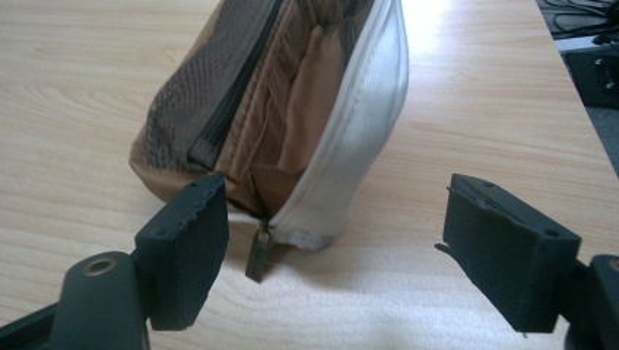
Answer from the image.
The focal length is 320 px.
the spot at <451, 139> distance to camera - 8.2 inches
distance camera to the spot at <54, 206> - 7.8 inches
the spot at <199, 328> vs the spot at <548, 325> farther - the spot at <199, 328>
camera-to-spot at <297, 143> distance - 8.2 inches
lens-to-spot at <501, 220> distance - 2.9 inches
